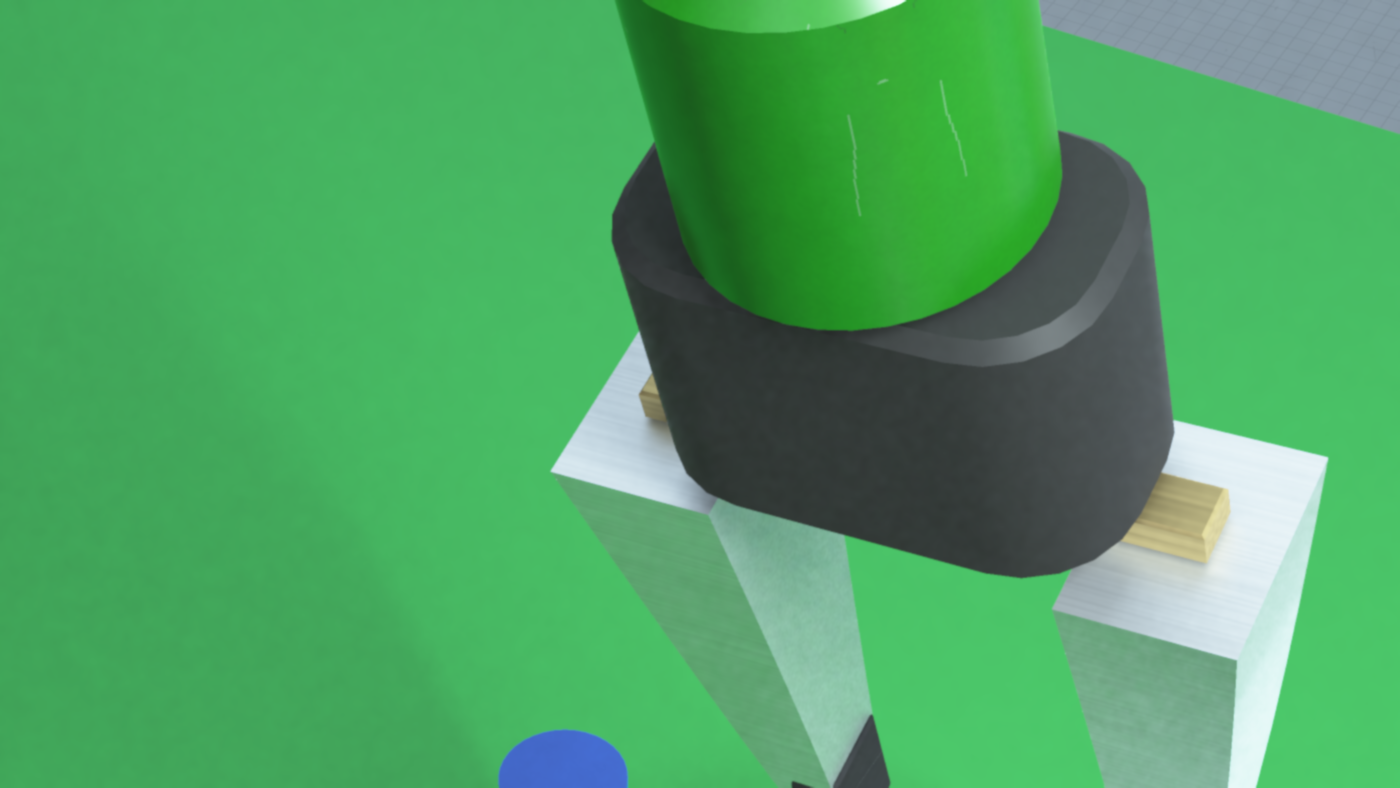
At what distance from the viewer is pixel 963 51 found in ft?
1.116

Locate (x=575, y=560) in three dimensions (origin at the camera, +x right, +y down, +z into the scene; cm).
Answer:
(-3.9, 5.2, 93.5)

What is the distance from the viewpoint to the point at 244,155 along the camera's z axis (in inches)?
43.25

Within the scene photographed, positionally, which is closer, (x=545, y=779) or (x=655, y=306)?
(x=655, y=306)

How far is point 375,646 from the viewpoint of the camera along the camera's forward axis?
0.905 metres

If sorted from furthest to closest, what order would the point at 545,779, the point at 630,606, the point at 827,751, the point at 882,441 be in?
the point at 630,606 → the point at 545,779 → the point at 827,751 → the point at 882,441

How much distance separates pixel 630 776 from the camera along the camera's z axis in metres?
0.865

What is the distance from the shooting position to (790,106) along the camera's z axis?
339mm

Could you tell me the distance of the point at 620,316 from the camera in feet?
3.373

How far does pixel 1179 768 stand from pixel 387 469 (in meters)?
0.565

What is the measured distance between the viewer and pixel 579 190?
108.4 centimetres

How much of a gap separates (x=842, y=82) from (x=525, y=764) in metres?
0.387

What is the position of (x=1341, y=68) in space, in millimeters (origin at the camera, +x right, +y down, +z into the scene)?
(561, -285, 2628)

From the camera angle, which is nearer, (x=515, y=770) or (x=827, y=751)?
(x=827, y=751)

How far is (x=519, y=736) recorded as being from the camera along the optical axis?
87.7cm

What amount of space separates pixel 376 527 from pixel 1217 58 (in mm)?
1814

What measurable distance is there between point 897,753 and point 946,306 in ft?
1.709

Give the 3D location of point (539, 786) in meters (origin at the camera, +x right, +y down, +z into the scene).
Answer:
(-0.037, 0.091, 0.694)

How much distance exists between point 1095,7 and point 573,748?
207.9cm

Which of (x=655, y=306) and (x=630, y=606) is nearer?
(x=655, y=306)

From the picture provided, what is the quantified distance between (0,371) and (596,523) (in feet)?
1.967

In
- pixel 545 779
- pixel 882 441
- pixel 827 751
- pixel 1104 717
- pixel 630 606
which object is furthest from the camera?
pixel 630 606

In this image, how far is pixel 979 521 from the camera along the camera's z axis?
0.390 meters
